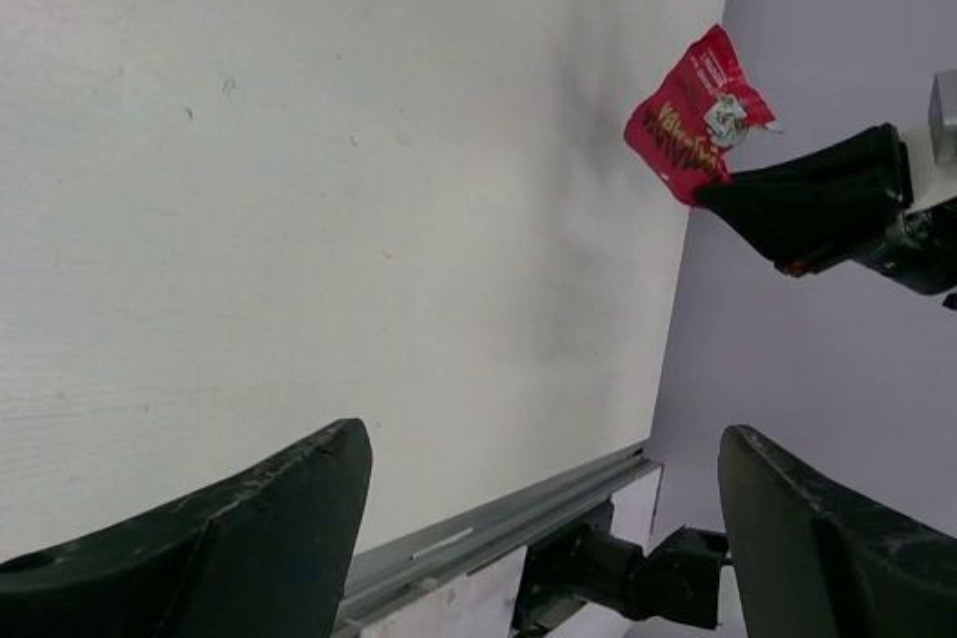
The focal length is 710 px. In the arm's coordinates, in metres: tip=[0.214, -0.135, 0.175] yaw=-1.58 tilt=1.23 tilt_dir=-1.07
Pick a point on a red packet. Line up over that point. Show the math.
Red packet: pixel (702, 109)
Where the gripper would land: (47, 331)
Offset right in the picture ≈ 0.352 m
Offset up in the picture ≈ 0.040 m
Picture right, in the arm's axes = (cos(yaw), sin(yaw)) = (cos(-1.58), sin(-1.58)) = (-0.009, -1.000)
Picture up, in the arm's axes = (-sin(yaw), cos(yaw)) = (1.000, -0.009)
Move = offset right · picture right + offset up · picture up = 0.352 · (-0.009, -1.000) + 0.040 · (1.000, -0.009) = (0.037, -0.352) m
Target = tip + move = (0.214, -0.135) + (0.037, -0.352) = (0.251, -0.487) m
Length of the move = √(0.037² + (-0.352)²) = 0.354 m
Lined up to begin with (within 0.02 m)? 0.354 ≥ 0.02, so no
